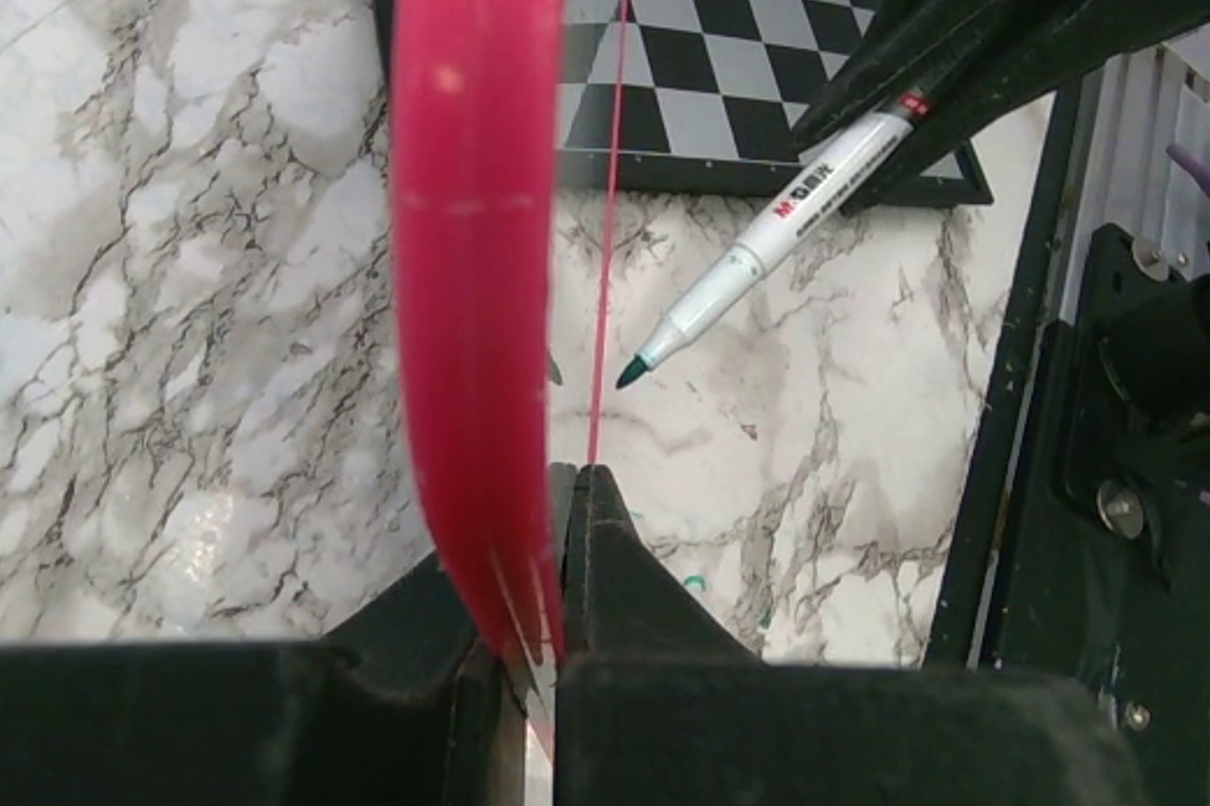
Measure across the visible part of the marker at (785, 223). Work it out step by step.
Actual size ≈ 8.4 cm
Endpoints: (619, 389), (915, 94)
Apparent size = √((915 − 619)² + (389 − 94)²) = 418 px
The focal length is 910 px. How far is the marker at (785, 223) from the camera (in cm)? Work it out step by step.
Distance = focal length × actual size / apparent size = 910 × 8.4 / 418 = 18.3 cm
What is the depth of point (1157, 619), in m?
0.434
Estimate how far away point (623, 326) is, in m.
0.377
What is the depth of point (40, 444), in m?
0.274
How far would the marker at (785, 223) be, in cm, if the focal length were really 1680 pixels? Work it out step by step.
Distance = focal length × actual size / apparent size = 1680 × 8.4 / 418 = 33.8 cm
